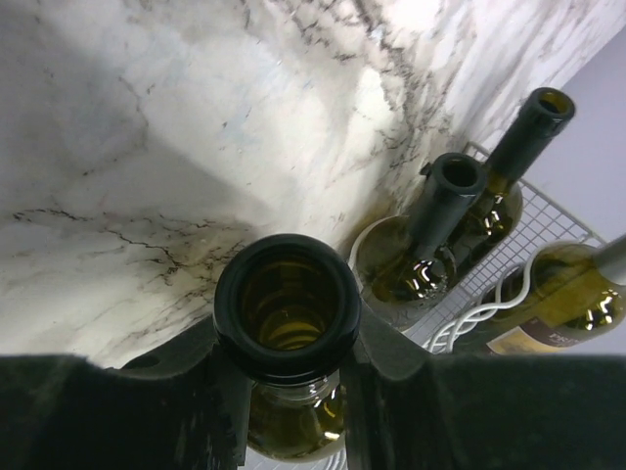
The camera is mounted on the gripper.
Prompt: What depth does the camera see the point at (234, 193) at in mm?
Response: 153 mm

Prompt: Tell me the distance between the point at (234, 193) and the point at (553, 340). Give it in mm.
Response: 283 mm

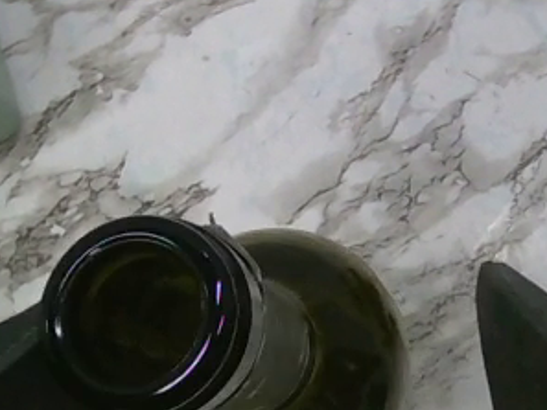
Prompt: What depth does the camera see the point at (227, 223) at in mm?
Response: 404 mm

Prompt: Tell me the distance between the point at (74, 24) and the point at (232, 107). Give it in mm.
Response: 117 mm

